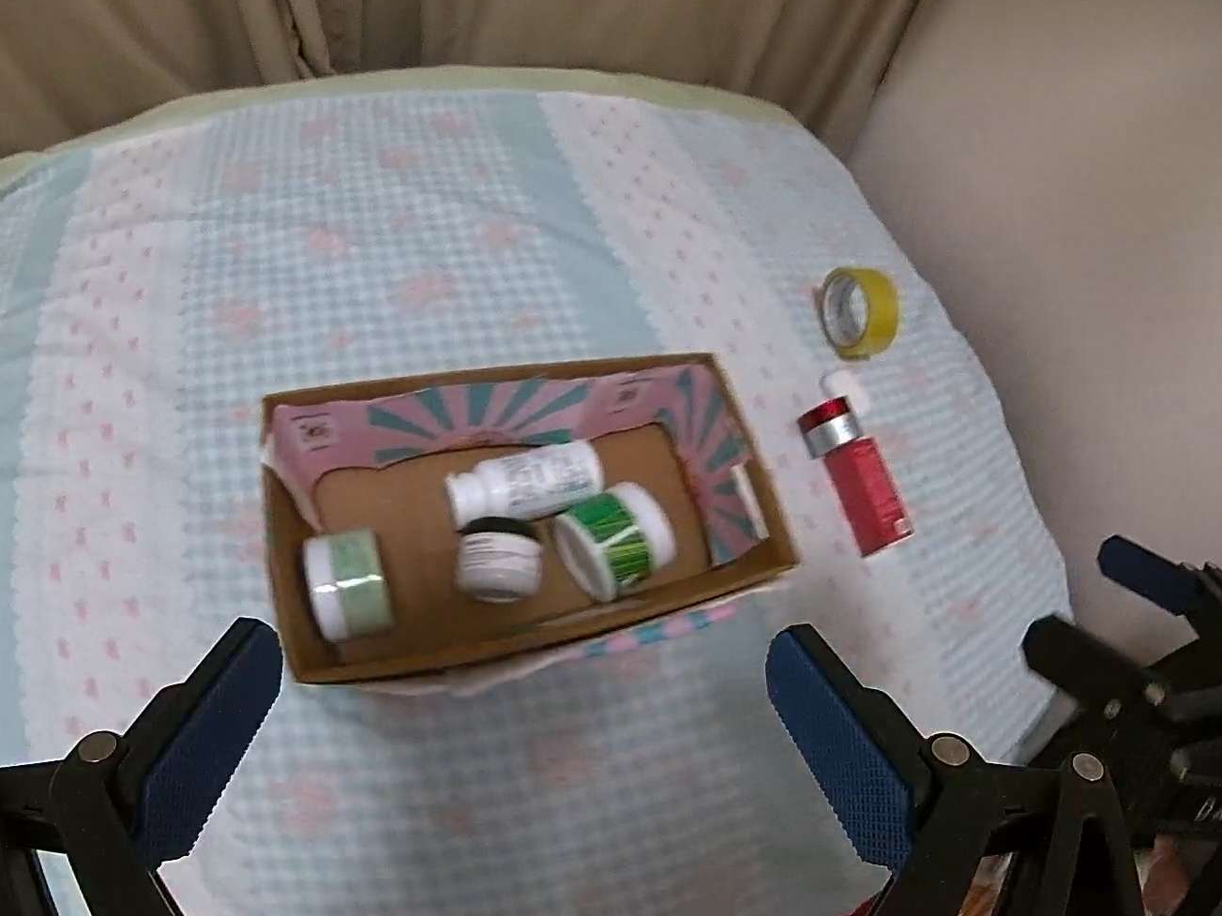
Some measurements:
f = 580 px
Question: Cropping slivers off the image's lower edge, which object is lost sooner, the small white cap at column 845, row 386 or the small black-and-white jar at column 495, row 560?
Answer: the small black-and-white jar

Question: Rebuilding this photo as paper cutout layers, should the yellow tape roll at column 861, row 313 be placed in front of the green-labelled jar at column 615, row 541?
Answer: no

Question: From the camera's view, which side of the small black-and-white jar at column 495, row 560 should I push, left or right, to slide it away from the small white cap at column 845, row 386?
Answer: right

Question: A time-of-flight sensor at the camera times light round trips. Which gives the shorter round trip: the yellow tape roll at column 861, row 313 or the pale green jar at column 342, row 588?
Answer: the pale green jar

Question: If the yellow tape roll at column 861, row 313 is dragged toward the white bottle at column 526, row 480, which side of the yellow tape roll at column 861, row 313 trails, left or right?
Answer: right

Question: If the red bottle at column 859, row 485 were moved halfway toward the green-labelled jar at column 615, row 541, would it then be left of the green-labelled jar at column 615, row 541 in the camera's view?
Answer: no

